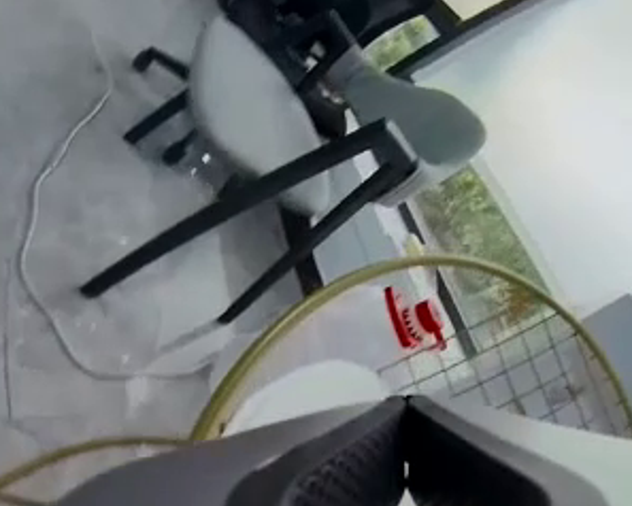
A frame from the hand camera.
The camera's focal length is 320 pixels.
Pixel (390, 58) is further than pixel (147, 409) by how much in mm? My estimate is 917 millimetres.
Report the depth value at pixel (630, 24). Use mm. Estimated at 802 millimetres.
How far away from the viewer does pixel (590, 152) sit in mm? Its depth is about 919 millimetres.
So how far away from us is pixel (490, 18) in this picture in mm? Pixel (490, 18) sits about 1154 millimetres away.
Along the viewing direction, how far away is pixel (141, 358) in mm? 684 millimetres or so.
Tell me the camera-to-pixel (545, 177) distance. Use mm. Close to 1027 millimetres.
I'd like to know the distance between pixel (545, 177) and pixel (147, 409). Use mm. Around 1457 millimetres, point to point.
